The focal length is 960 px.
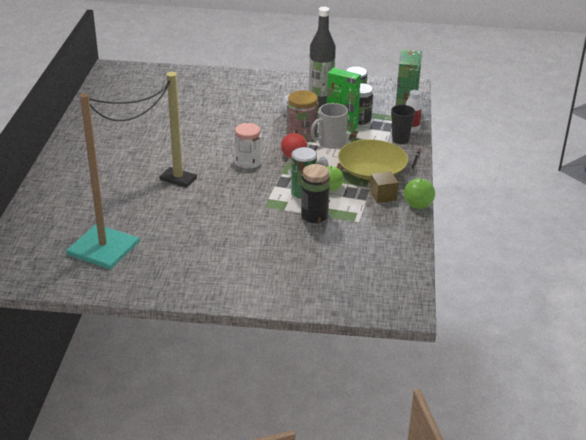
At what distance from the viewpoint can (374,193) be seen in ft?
8.19

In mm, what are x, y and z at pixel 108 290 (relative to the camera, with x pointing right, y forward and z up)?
(-421, 2193, -159)

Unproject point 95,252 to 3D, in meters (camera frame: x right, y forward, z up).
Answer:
(-0.468, 2.281, -0.077)

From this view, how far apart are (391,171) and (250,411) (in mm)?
855

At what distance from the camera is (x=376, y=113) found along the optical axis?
2881 mm

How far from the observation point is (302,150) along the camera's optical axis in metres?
2.46

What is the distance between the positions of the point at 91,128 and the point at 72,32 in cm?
90.9

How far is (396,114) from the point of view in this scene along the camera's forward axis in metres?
2.68

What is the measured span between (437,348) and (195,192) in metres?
1.02

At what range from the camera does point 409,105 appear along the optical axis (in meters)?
2.75

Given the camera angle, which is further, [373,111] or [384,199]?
[373,111]

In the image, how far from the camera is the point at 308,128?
8.897 feet

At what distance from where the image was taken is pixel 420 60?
2.77 meters

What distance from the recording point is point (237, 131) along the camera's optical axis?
2.57 meters

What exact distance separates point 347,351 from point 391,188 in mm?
769

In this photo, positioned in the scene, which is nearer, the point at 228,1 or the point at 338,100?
the point at 338,100

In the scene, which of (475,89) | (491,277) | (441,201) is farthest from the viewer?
(475,89)
